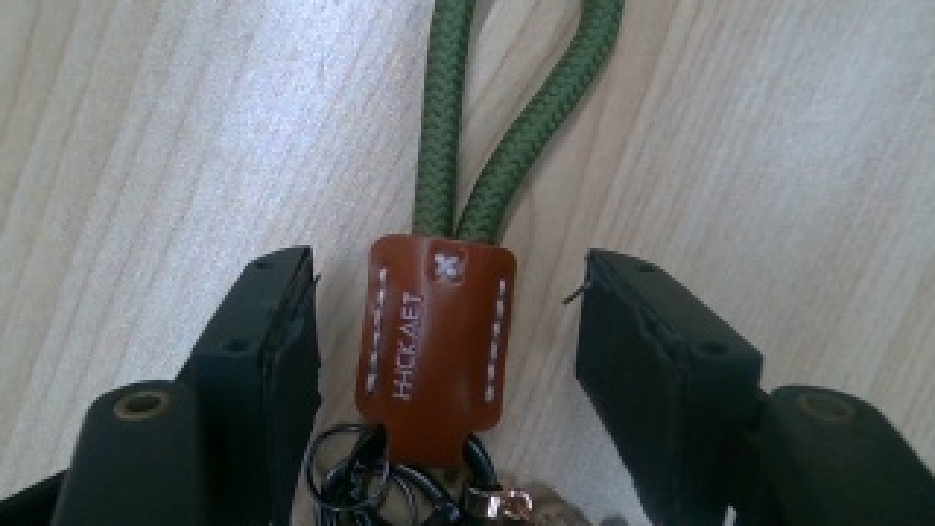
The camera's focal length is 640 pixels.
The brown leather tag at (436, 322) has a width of 1 in.
